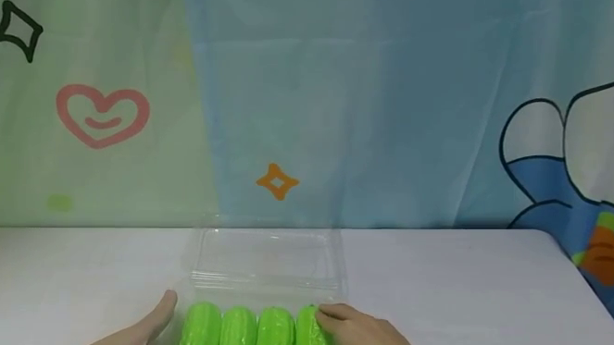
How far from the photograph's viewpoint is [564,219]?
709 mm

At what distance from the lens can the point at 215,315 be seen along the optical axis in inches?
21.32

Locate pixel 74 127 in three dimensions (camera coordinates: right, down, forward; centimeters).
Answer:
(-31.8, -7.3, 59.8)

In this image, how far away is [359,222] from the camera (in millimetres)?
752

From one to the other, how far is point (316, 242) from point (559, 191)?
33.5cm

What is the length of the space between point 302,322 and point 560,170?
414mm

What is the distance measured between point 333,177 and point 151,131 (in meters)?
0.274

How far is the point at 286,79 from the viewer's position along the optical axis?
59.4cm

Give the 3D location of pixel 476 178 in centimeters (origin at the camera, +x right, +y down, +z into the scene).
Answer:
(24.6, 1.3, 74.4)

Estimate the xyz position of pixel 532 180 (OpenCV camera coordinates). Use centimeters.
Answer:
(32.8, 1.7, 76.0)

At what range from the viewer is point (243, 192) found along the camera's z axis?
28.02 inches

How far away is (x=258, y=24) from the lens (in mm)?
547

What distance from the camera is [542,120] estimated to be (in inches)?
26.75

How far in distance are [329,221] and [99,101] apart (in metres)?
0.396

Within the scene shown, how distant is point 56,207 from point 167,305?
1.093 feet

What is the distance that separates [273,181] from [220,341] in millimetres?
280

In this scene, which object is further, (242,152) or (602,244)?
(602,244)

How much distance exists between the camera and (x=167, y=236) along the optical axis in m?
0.697

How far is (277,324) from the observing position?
53.3 centimetres
